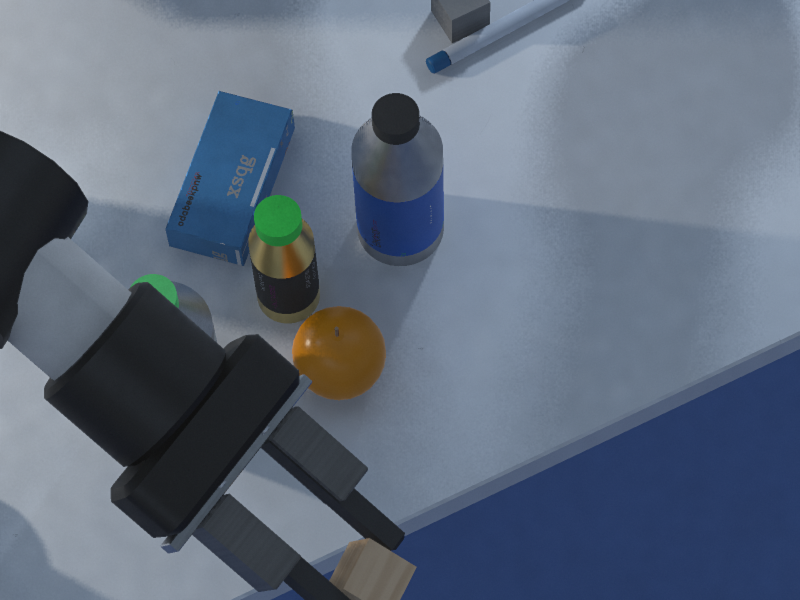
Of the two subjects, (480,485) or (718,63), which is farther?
(718,63)

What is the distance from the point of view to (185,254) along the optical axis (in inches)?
66.77

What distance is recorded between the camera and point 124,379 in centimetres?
115.2

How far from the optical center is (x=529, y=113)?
1.738m

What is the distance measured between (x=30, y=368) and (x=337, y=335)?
21.5 centimetres

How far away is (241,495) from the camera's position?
1620mm

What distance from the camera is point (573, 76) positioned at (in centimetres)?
175.0

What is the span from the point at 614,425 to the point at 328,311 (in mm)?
203

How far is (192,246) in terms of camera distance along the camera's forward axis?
1687 millimetres

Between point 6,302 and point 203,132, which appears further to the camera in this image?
point 203,132

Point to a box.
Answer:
(230, 177)

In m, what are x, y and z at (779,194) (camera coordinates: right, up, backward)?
(0.259, 0.072, -1.706)

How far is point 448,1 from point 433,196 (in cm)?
18.6

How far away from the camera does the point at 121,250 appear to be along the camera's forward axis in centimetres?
169.8

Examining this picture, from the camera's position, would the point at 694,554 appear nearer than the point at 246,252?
No

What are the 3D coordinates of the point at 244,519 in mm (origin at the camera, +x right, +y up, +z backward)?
(-74, -104, -1185)

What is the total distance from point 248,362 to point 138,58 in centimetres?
61.8

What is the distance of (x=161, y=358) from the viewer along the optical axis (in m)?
1.157
